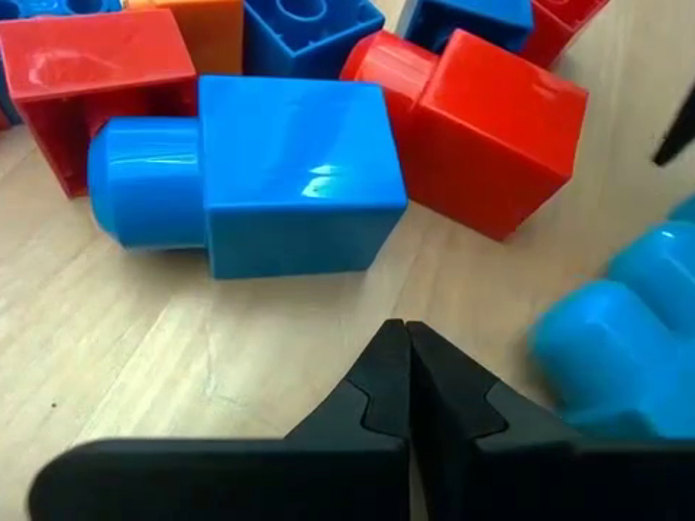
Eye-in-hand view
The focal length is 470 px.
Work out how far pixel column 246, row 239 is from pixel column 128, row 239.
[a] 4.7cm
[b] 2.2cm
[b]
Does the camera see pixel column 471, row 274 at a greater distance than pixel column 614, row 404?
[a] No
[b] Yes
[b]
Depth of pixel column 246, row 239 from the viewer?
[a] 9.1cm
[b] 18.2cm
[a]
